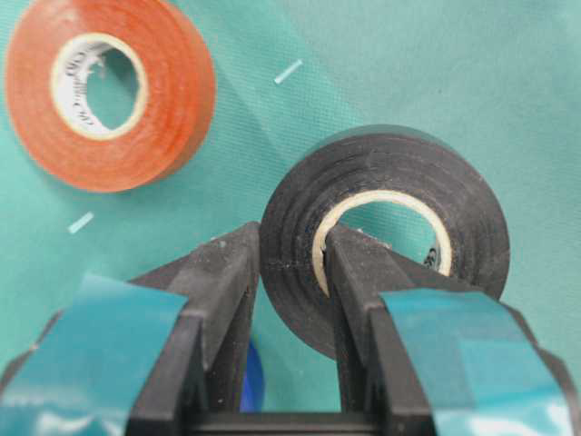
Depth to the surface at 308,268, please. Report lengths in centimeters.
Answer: 15.9 centimeters
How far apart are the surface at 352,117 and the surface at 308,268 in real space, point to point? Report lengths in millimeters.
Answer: 76 millimeters
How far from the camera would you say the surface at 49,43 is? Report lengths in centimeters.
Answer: 20.7 centimeters
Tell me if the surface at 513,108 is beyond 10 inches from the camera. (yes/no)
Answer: no
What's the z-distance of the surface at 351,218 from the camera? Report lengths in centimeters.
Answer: 21.5 centimeters
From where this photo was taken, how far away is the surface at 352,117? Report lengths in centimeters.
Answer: 21.3 centimeters
